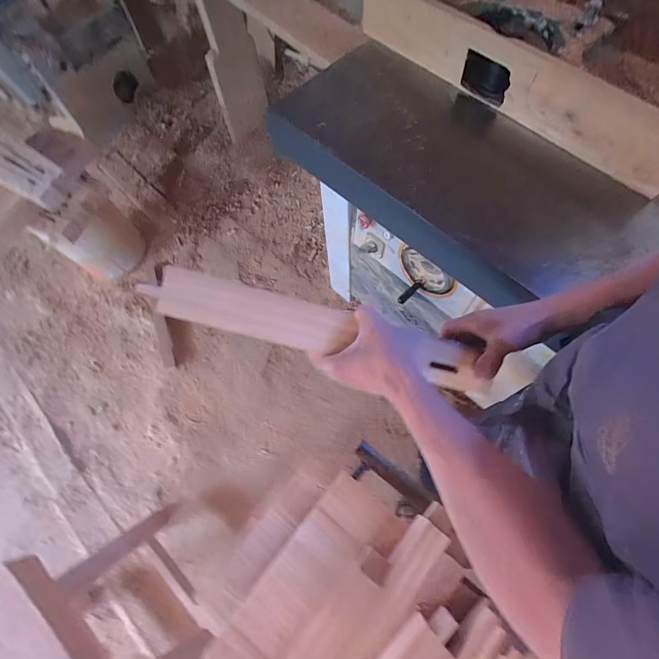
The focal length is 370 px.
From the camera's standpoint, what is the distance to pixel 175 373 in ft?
4.591

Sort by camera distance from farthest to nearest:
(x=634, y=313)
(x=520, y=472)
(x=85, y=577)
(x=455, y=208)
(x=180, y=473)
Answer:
1. (x=180, y=473)
2. (x=85, y=577)
3. (x=455, y=208)
4. (x=520, y=472)
5. (x=634, y=313)

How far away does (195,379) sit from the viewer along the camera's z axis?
139.4 cm

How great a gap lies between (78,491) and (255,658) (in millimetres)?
1078

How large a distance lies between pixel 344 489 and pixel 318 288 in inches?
40.04

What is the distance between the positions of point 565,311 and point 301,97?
0.812 meters

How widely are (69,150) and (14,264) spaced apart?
0.715m

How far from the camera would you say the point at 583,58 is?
660mm

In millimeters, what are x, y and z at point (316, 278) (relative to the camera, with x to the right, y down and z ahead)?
(-53, -207, 1512)

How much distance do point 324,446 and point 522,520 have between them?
108.3 centimetres

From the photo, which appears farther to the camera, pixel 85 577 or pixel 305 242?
pixel 305 242

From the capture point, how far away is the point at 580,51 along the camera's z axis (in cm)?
66.4

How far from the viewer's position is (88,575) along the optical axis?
2.910 feet

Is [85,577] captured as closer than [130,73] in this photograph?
Yes

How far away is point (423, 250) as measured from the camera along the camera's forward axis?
0.715m

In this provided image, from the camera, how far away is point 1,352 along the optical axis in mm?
1488

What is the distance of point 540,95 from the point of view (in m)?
0.689

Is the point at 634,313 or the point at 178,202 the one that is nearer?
the point at 634,313

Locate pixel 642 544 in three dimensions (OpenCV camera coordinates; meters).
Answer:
(0.153, 0.105, 0.180)

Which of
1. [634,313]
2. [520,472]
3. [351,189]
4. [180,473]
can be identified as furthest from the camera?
[180,473]

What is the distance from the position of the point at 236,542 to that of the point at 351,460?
1.463ft

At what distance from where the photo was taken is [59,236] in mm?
1247

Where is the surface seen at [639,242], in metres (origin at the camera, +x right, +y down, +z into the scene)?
(0.534, -0.151, 0.636)
